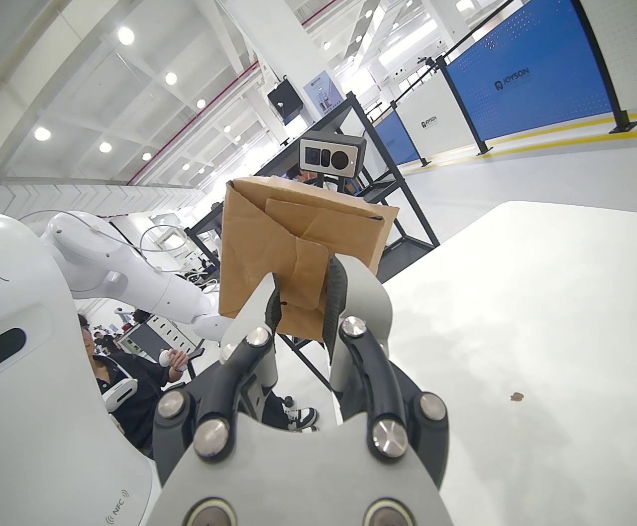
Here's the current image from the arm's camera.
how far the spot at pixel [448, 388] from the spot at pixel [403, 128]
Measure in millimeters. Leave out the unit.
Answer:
2958
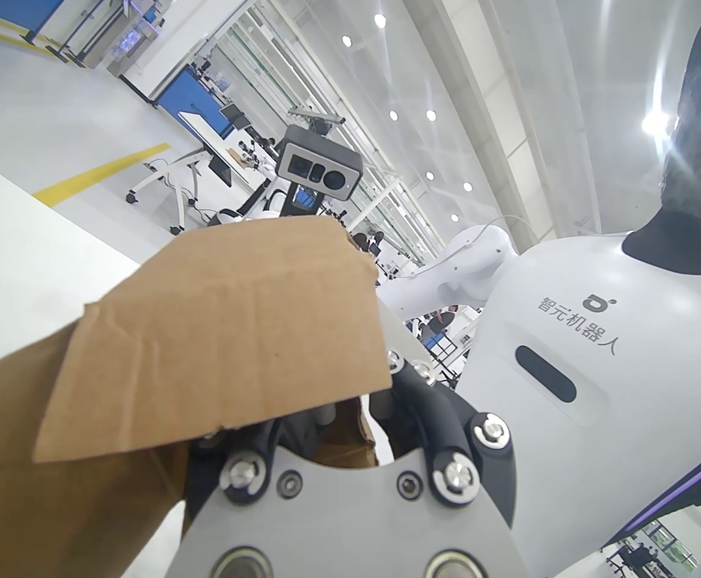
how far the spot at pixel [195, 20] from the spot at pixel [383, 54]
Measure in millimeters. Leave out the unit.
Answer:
2920
